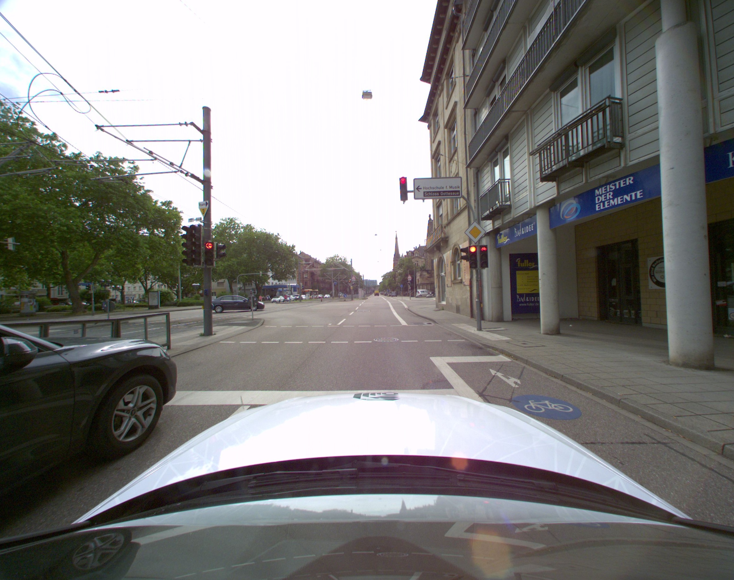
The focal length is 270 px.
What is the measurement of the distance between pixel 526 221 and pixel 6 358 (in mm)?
11286

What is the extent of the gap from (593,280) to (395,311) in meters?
12.7

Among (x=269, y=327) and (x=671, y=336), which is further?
(x=269, y=327)

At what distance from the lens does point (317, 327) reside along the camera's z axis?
11.5 meters

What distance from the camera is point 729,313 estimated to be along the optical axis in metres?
7.25

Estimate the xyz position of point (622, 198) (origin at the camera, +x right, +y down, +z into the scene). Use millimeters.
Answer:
(5556, -1958, 6101)

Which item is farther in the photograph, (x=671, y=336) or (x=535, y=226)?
(x=535, y=226)

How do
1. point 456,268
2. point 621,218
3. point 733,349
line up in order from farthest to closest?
1. point 456,268
2. point 621,218
3. point 733,349

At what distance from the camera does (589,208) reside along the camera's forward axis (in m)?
6.83

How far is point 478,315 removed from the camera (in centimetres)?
1278

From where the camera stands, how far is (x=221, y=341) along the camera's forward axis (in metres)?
8.32

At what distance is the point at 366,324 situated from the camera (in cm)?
1278

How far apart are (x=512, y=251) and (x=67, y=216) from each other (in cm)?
3552

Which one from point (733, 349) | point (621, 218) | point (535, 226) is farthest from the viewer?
point (621, 218)

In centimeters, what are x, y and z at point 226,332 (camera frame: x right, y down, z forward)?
(-549, 164, 1037)

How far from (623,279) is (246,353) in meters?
15.0

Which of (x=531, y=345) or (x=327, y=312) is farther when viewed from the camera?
(x=327, y=312)

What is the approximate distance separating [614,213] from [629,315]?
3745 mm

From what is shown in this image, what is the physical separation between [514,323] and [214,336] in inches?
441

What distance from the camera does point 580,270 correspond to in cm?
1189

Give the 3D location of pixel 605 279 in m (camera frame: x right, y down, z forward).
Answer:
(9.39, -0.33, 11.06)

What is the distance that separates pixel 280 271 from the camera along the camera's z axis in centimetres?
7630

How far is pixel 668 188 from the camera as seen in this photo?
15.7 ft
